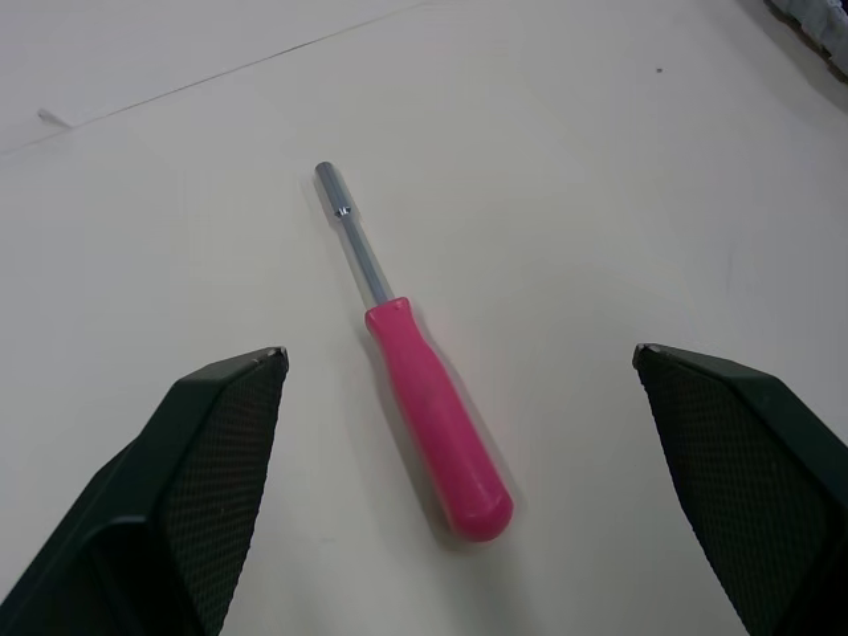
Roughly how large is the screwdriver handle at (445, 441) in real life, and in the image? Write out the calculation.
Actual span ≈ 8.6 cm
Edge pixels: (377, 305), (493, 536)
Apparent span = √((493 - 377)² + (536 - 305)²) = 258 px
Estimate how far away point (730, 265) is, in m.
0.199
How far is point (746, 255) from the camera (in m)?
0.200
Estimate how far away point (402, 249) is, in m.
0.222
